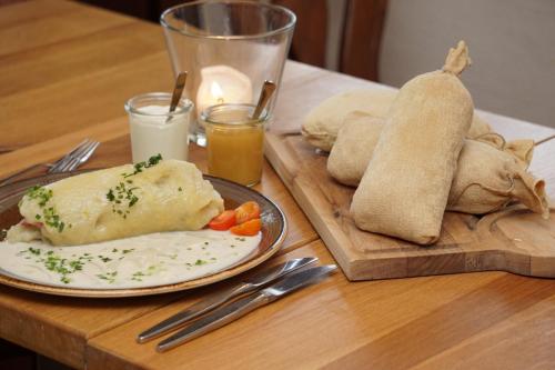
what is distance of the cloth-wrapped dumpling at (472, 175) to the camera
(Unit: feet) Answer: 4.6 ft
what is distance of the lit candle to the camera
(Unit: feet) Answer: 5.4 ft
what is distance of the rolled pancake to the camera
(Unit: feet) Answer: 4.4 ft
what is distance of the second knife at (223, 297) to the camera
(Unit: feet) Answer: 4.2 ft
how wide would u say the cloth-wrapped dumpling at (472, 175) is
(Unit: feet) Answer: 0.2 ft
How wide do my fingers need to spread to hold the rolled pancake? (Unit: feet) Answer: 0.2 ft
